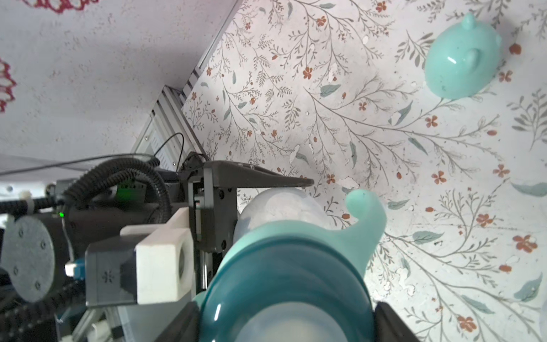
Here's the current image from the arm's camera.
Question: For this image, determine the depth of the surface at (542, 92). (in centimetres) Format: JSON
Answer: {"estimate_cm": 22.1}

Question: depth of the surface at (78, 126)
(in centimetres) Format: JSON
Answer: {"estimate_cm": 59.8}

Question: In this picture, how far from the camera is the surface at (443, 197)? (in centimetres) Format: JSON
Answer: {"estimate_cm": 25.9}

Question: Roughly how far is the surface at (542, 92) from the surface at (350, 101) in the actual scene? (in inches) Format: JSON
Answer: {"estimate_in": 7.6}

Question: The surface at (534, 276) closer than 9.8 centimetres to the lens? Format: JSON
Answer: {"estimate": false}

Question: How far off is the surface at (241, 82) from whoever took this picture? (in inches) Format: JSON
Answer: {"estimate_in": 18.6}

